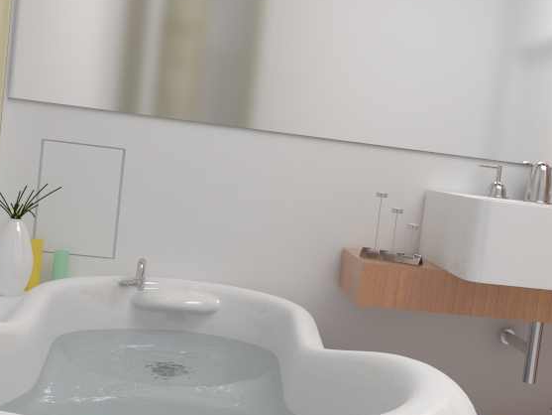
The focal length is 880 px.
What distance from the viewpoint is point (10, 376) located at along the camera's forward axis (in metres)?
1.76

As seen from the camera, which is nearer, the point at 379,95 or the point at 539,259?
the point at 539,259

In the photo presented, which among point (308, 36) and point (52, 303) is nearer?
point (52, 303)

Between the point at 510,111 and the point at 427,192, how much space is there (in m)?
0.38

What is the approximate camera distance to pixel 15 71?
2.65m

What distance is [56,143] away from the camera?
2684 mm

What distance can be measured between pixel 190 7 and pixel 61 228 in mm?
763

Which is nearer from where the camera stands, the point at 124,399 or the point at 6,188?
the point at 124,399

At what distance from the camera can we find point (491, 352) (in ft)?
9.33

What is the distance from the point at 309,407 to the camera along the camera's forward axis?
1.80m

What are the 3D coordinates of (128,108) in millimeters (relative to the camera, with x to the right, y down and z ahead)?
(-435, -292, 2683)

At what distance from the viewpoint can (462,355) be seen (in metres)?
2.84

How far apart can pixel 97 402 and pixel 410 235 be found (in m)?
1.30

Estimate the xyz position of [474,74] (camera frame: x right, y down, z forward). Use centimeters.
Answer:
(63, -42, 277)

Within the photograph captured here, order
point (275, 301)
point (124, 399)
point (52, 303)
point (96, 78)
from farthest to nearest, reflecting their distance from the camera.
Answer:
1. point (96, 78)
2. point (275, 301)
3. point (52, 303)
4. point (124, 399)

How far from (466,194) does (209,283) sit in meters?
0.84

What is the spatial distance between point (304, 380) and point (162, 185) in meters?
1.06

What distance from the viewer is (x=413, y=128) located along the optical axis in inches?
109

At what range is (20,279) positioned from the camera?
2.52 meters

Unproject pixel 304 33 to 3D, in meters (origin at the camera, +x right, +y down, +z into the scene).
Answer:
(0.09, -0.53, 2.71)

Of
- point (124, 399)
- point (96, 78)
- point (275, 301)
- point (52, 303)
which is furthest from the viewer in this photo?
point (96, 78)

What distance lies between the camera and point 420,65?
2749 mm

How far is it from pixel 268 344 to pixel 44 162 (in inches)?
34.0
